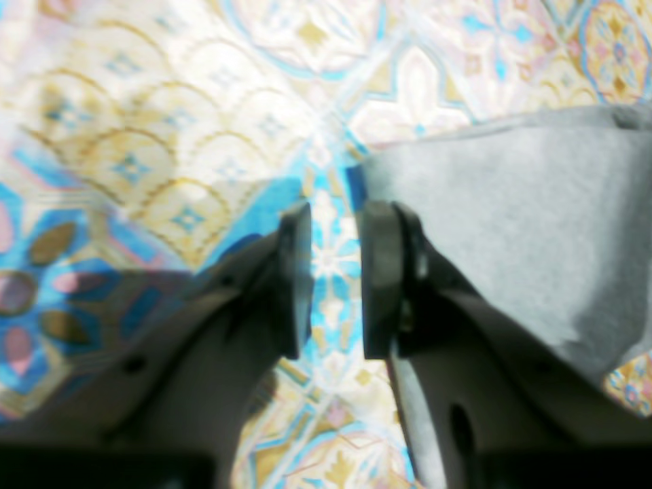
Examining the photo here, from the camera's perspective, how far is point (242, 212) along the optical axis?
16.7 cm

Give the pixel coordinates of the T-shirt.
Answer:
[519,224]

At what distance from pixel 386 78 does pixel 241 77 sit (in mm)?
76

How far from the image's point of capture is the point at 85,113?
0.146 meters

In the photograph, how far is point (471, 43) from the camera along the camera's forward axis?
21.5 cm

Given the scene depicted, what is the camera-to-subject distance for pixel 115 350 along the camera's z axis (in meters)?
0.150

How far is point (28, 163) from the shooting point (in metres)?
0.140

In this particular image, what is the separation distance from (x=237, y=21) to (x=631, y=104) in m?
0.302

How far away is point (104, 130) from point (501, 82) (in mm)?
216

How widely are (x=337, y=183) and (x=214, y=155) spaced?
0.058 m

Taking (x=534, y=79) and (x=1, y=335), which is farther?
(x=534, y=79)

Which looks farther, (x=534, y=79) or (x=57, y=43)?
(x=534, y=79)

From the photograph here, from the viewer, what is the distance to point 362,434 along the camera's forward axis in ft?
0.617

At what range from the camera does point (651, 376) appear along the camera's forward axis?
273 millimetres

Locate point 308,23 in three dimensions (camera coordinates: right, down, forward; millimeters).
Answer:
(-8, -106, 178)

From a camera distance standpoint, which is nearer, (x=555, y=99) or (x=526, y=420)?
(x=526, y=420)

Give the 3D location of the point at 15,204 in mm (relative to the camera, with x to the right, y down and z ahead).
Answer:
(-111, -14, 139)

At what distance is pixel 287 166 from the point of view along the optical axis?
0.572 ft
